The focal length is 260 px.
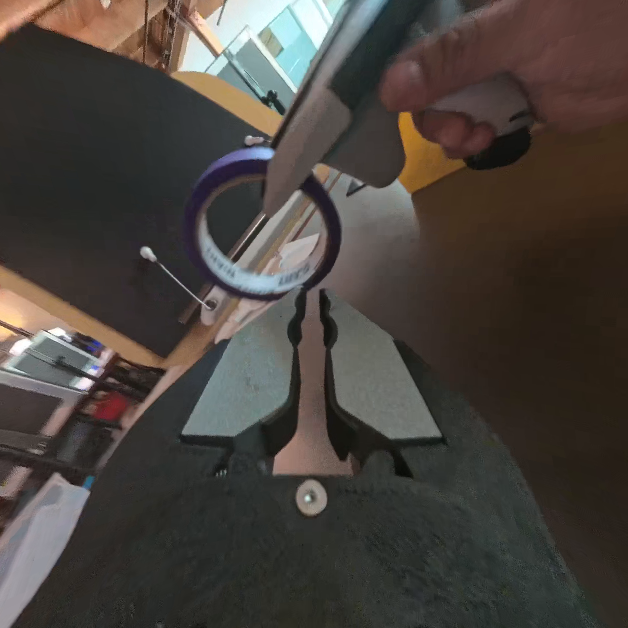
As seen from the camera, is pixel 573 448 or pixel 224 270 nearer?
pixel 573 448

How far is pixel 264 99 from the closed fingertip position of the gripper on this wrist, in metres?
0.877

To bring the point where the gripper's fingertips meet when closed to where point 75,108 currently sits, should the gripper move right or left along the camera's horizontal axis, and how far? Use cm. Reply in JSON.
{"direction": "left", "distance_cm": 27.7}

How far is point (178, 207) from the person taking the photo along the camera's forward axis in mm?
282

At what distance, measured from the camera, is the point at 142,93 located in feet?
1.050

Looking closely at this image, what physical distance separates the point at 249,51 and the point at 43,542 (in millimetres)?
1069

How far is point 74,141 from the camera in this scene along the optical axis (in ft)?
0.952

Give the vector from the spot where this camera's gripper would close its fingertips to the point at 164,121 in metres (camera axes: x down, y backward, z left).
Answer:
(-0.213, -0.159, 0.176)

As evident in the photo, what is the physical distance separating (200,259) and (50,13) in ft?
18.468

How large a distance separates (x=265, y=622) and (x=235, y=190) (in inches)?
13.05

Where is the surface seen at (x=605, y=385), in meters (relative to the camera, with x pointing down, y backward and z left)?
(0.029, -0.108, -0.120)

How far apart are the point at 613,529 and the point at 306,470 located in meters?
0.145

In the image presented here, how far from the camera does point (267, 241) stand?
27.4 cm

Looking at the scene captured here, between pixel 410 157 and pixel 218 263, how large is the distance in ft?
0.742

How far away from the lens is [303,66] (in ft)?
16.252

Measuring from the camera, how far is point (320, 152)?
0.119 metres

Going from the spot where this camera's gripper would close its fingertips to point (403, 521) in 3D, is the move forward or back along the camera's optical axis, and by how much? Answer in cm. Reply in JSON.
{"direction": "back", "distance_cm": 10.6}

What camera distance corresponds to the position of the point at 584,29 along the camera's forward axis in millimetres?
96

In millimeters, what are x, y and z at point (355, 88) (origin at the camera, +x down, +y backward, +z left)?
(-87, -102, -16)

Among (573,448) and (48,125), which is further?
(48,125)

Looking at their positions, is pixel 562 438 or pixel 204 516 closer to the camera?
pixel 204 516

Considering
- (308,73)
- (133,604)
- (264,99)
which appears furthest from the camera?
(264,99)

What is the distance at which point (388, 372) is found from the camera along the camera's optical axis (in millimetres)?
82

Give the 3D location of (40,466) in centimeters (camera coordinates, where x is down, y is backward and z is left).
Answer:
(30.1, -52.1, 54.0)

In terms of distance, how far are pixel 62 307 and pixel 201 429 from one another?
26.6 centimetres

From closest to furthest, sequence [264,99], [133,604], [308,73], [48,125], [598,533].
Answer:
[133,604] < [598,533] < [308,73] < [48,125] < [264,99]

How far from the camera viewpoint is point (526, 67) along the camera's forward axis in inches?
4.31
